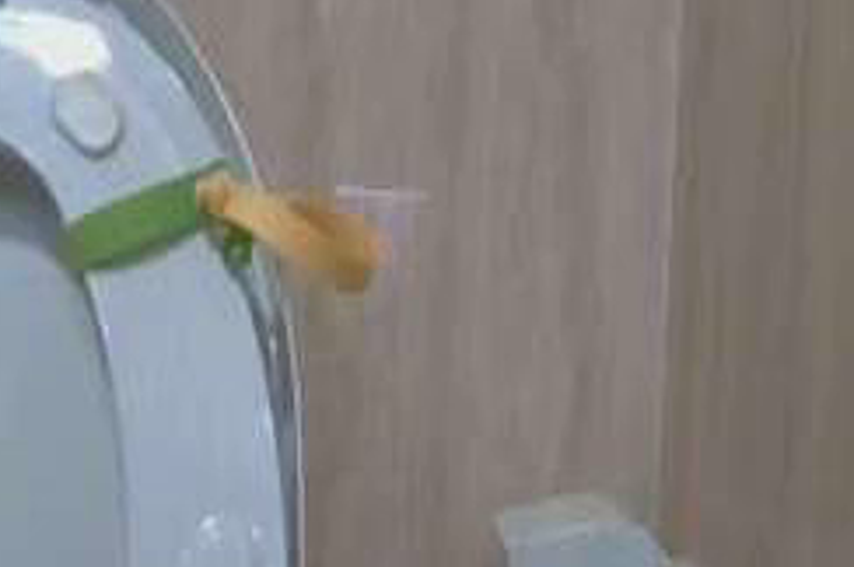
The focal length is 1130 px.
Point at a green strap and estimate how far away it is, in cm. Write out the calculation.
Pixel: (162, 215)
Edge pixels: (68, 252), (199, 202)
Span in pixels = √((199 - 68)² + (252 - 202)²) = 140 px
Real span ≈ 7.1 cm
Distance = focal length × real span / span in pixels = 1130 × 7.1 / 140 = 57.3 cm
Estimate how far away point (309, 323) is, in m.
0.918
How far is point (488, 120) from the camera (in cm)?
94.7
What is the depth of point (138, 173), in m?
0.612
